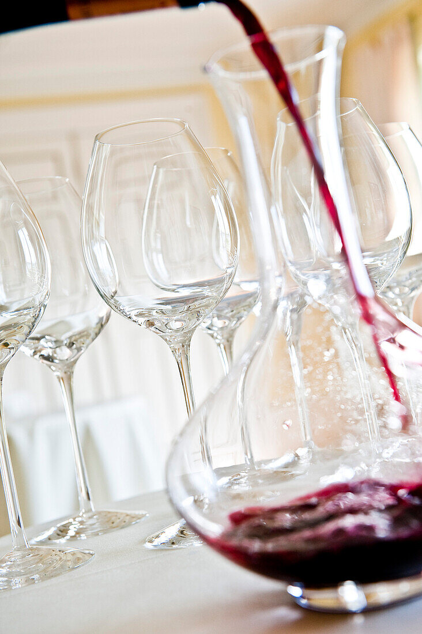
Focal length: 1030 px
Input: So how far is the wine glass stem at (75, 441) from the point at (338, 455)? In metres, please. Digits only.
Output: 0.256
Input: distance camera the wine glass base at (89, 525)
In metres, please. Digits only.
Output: 0.652
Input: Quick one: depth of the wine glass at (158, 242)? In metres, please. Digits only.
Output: 0.571
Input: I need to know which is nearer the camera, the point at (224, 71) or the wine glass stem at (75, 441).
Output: point at (224, 71)
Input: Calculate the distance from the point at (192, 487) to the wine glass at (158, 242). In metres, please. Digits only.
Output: 0.173
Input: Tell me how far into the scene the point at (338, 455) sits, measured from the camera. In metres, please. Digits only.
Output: 0.456
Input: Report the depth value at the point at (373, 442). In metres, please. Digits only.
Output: 0.453
